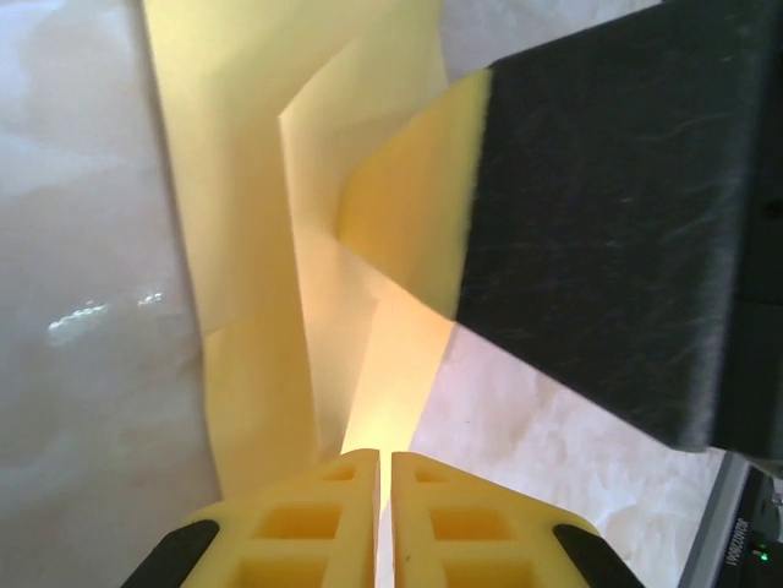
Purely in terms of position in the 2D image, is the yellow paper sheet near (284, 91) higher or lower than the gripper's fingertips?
higher

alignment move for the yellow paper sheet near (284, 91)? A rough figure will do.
left by 2 centimetres; up by 7 centimetres

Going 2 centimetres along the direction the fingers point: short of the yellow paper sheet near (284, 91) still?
yep

